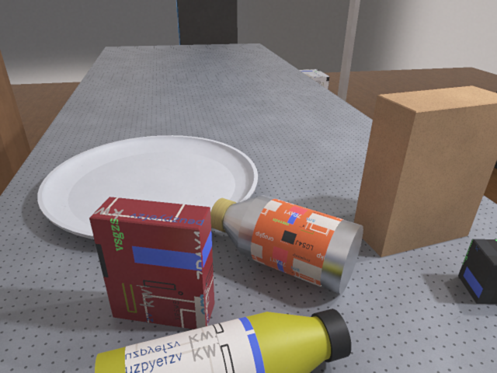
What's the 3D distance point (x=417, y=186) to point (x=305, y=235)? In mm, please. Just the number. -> 107
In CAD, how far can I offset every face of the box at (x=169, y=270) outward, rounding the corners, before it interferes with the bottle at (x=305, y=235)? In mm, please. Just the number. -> 44
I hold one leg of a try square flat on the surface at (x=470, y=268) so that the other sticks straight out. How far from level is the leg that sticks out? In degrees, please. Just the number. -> 0
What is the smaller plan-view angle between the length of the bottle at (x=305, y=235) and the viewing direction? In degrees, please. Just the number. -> 60
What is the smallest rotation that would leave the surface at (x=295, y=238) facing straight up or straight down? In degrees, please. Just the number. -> 49
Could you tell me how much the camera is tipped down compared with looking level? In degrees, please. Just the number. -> 30
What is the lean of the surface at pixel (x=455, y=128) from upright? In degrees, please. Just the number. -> 0
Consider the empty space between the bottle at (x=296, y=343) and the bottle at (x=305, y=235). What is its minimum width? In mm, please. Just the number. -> 29
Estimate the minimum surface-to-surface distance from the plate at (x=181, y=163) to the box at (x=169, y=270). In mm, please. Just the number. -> 47
